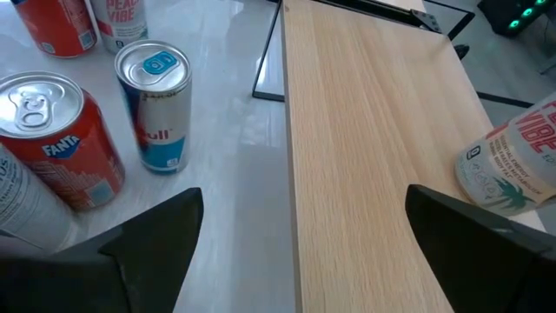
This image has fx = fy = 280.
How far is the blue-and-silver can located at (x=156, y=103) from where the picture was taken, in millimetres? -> approximately 207 millimetres
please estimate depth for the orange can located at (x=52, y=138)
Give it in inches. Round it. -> approximately 7 inches
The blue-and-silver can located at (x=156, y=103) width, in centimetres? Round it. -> approximately 5 centimetres
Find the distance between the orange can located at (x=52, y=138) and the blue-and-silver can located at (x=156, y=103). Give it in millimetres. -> approximately 67 millimetres
